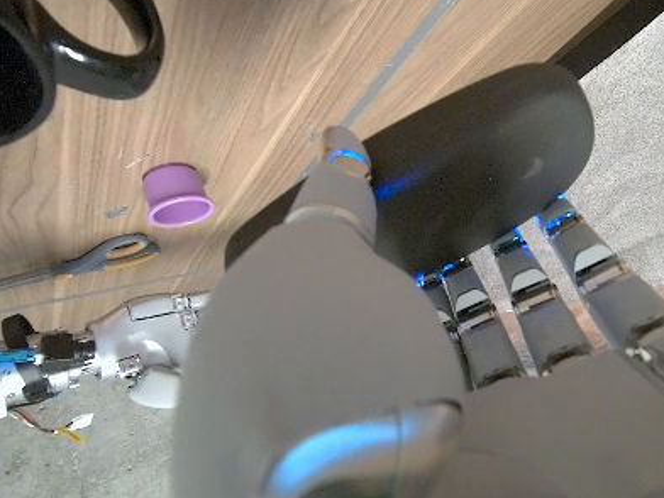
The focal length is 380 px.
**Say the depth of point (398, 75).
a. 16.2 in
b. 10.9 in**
a

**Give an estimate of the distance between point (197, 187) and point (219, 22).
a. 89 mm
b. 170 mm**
b

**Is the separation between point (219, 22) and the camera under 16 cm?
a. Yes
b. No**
b

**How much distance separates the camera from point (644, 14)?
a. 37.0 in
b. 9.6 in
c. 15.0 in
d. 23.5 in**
c

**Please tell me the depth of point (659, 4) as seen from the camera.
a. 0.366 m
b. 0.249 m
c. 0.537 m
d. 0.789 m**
a

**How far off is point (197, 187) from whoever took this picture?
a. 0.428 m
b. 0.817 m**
a

